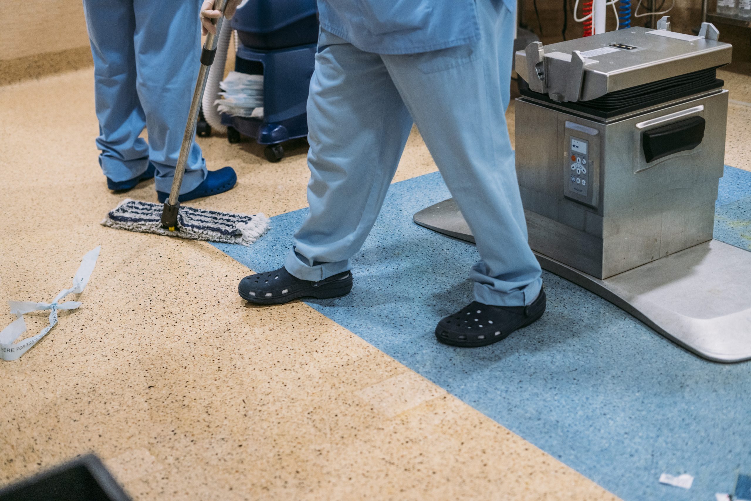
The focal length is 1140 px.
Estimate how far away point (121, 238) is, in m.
3.301
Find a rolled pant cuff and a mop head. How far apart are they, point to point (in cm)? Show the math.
Rolled pant cuff: pixel (507, 296), depth: about 263.4 cm
Mop head: pixel (188, 222), depth: about 329.4 cm
Offset in the image plane: about 86.5 cm
Depth offset = 329.4 - 263.4 = 66.0 cm
Straight-line distance = sqrt(offset in the image plane^2 + depth offset^2) = sqrt(86.5^2 + 66.0^2) = 108.8 cm
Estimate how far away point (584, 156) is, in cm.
266.8
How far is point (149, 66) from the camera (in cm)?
338.2
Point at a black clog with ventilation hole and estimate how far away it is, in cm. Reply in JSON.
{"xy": [291, 288], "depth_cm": 282.4}
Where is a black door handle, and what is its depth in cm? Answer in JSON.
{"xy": [673, 138], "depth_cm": 267.3}
